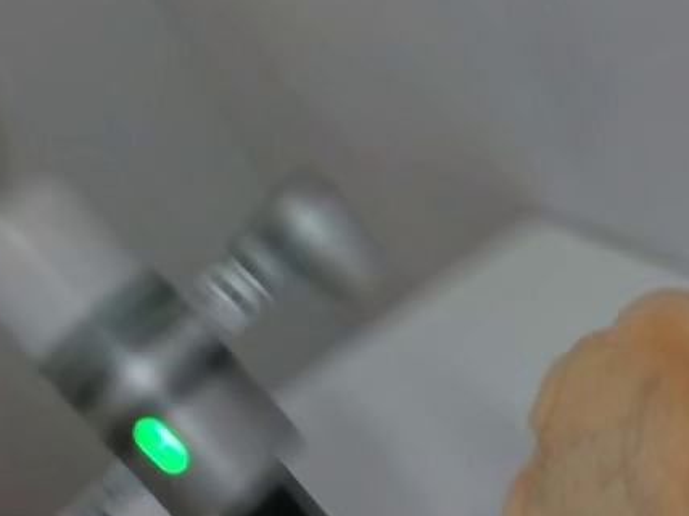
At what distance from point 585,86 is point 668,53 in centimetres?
9.4

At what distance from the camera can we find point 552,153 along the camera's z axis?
73.2 centimetres

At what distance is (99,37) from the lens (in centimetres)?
111.9

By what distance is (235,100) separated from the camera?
1214mm

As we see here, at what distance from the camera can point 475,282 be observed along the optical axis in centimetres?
76.2

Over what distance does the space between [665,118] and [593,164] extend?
0.110 metres

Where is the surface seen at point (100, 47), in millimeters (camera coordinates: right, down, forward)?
(-273, -238, 1123)

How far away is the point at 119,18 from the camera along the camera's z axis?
3.686 ft

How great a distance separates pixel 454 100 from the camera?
807 millimetres

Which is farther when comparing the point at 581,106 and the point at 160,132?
the point at 160,132

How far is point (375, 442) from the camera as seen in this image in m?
0.653

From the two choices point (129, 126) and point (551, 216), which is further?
point (129, 126)

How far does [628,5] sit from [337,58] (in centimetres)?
44.0

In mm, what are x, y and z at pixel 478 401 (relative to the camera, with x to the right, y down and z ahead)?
(88, 94, 639)

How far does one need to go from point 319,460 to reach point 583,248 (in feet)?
0.831

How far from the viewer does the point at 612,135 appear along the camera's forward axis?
25.71 inches

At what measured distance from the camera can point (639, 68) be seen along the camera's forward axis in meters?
0.578

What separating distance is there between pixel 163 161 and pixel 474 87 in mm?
532

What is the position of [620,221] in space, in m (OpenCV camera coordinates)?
(0.205, -0.027, 0.711)

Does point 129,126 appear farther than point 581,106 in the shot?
Yes

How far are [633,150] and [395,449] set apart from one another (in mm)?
255
